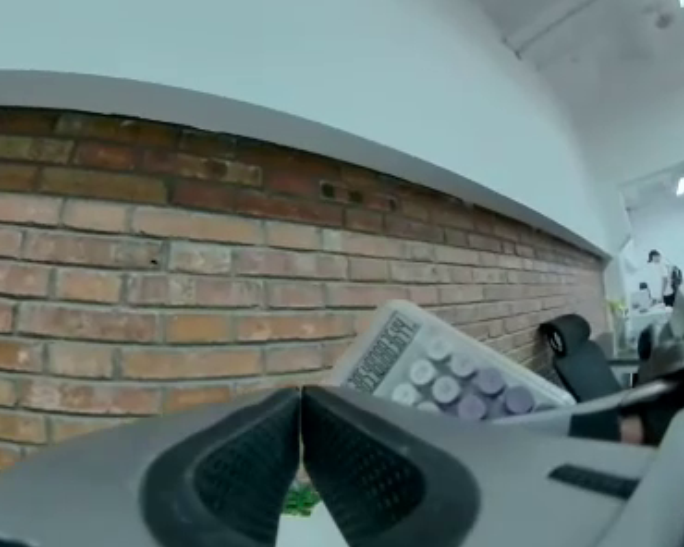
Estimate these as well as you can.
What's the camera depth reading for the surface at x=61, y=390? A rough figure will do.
0.27 metres
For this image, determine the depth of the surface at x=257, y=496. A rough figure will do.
0.07 metres
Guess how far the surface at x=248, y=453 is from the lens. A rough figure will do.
0.07 metres
